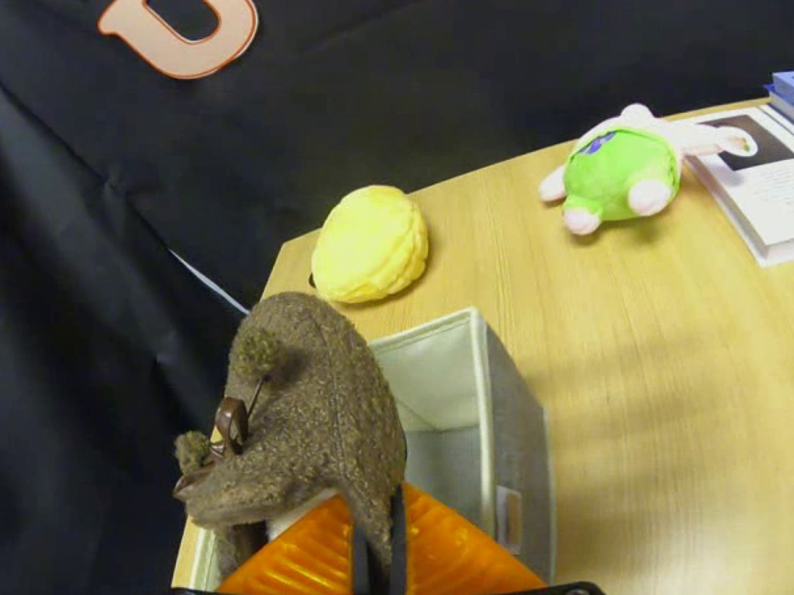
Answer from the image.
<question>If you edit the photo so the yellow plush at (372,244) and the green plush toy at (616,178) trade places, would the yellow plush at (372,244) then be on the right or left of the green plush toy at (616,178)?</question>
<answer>Right</answer>
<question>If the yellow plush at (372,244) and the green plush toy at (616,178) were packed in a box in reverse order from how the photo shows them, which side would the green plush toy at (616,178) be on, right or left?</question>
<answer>Left</answer>
